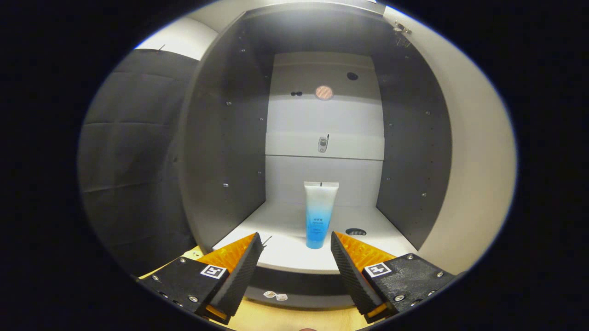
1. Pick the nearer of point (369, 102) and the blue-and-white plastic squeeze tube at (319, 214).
That would be the blue-and-white plastic squeeze tube at (319, 214).
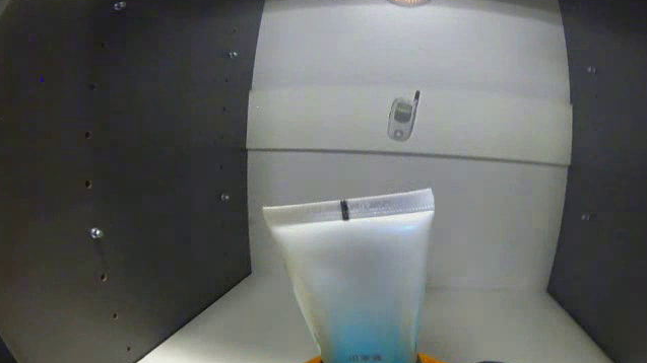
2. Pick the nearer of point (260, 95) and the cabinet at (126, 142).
That would be the cabinet at (126, 142).
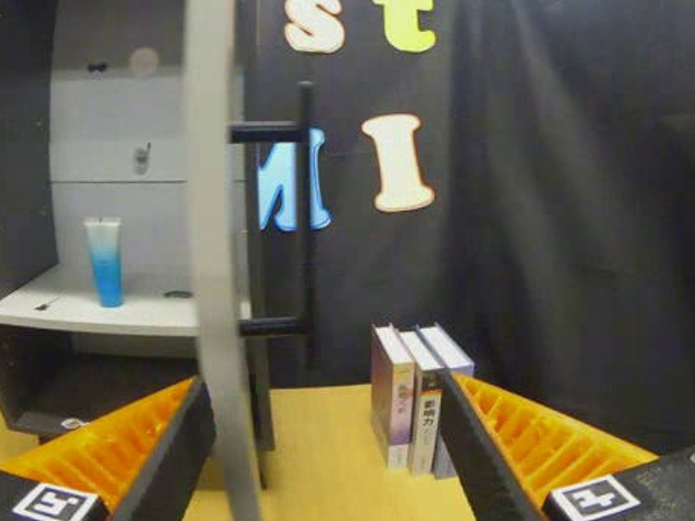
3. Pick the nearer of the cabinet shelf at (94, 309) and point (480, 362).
That would be the cabinet shelf at (94, 309).
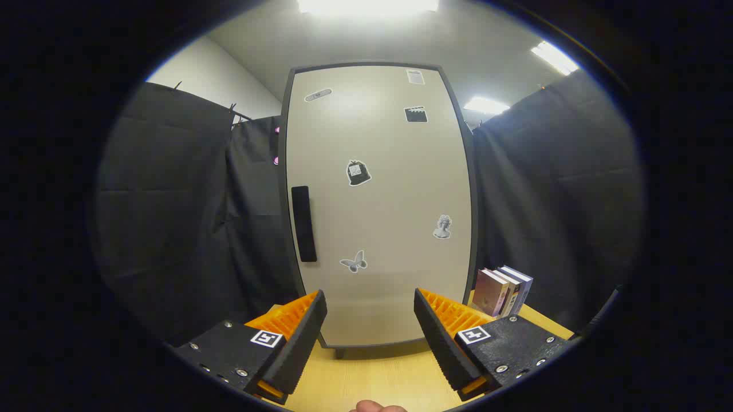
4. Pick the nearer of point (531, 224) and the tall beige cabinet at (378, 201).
That would be the tall beige cabinet at (378, 201).
